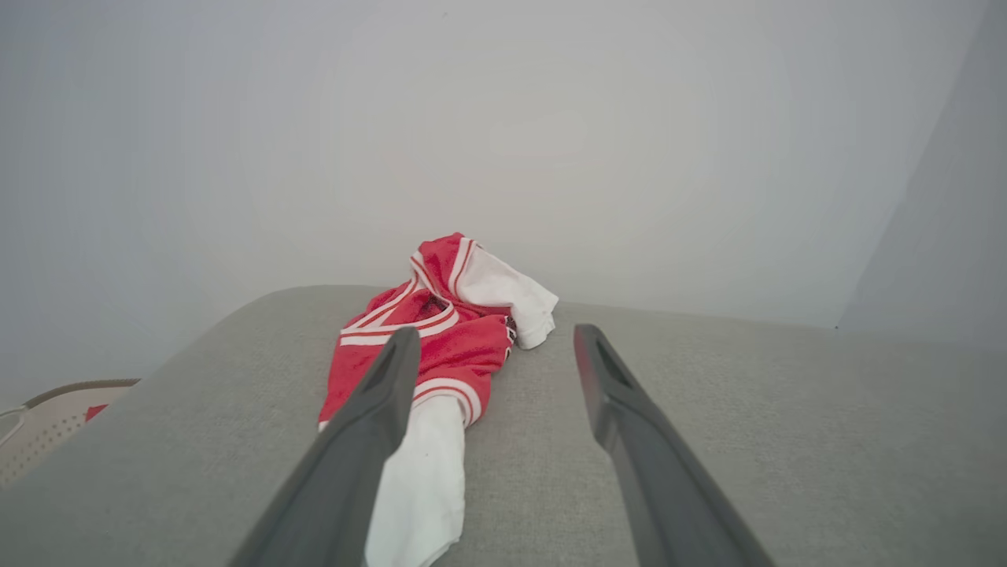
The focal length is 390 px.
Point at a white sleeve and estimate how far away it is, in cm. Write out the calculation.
Pixel: (494, 286)
Edge pixels: (464, 270), (551, 330)
Apparent size = √((551 - 464)² + (330 - 270)²) = 106 px
Real size ≈ 10.7 cm
Depth = focal length × real size / apparent size = 390 × 10.7 / 106 = 39.4 cm
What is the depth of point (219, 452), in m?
0.27
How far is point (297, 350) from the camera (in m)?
0.38
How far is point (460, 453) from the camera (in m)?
0.24
